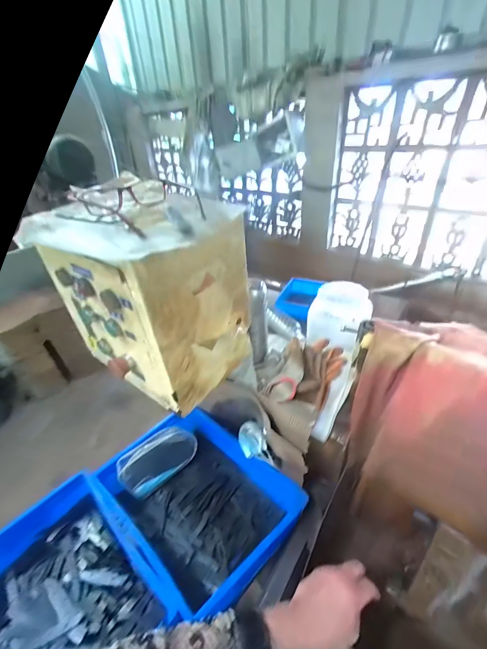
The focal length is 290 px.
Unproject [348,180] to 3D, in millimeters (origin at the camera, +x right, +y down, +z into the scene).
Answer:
(848, -1167, 2353)

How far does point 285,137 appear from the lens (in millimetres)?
2503

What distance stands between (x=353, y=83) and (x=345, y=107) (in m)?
0.149

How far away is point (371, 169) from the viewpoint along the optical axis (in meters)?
2.248

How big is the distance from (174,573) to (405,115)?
2.686 m

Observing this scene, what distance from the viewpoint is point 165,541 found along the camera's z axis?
25.94 inches

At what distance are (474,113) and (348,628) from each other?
2477mm

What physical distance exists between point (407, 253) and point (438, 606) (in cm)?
236.6

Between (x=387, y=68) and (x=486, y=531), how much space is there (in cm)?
260.6

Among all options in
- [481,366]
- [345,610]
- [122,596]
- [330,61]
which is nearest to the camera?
[345,610]

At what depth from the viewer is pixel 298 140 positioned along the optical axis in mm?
2496

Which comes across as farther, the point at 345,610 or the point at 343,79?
the point at 343,79

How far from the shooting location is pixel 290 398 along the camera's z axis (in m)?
0.621

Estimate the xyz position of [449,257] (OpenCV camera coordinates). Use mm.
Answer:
(1519, -500, 2156)

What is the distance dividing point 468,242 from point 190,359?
239.3cm

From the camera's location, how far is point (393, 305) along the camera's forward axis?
7.590 ft

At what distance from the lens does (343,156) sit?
2.279m

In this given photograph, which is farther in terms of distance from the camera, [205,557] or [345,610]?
[205,557]

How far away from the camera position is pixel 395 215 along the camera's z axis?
2.297 metres

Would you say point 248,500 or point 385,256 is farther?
point 385,256

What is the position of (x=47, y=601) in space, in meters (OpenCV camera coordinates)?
(-0.378, 0.535, 0.564)

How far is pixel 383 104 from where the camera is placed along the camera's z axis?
2051 millimetres

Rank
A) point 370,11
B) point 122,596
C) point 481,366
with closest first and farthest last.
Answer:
point 481,366, point 122,596, point 370,11
